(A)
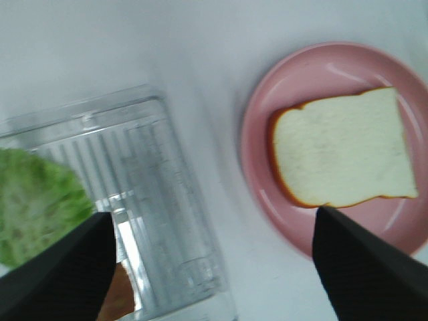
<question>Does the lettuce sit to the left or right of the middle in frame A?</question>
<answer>left</answer>
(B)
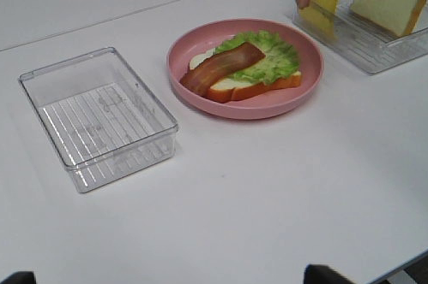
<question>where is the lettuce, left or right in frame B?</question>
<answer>right</answer>
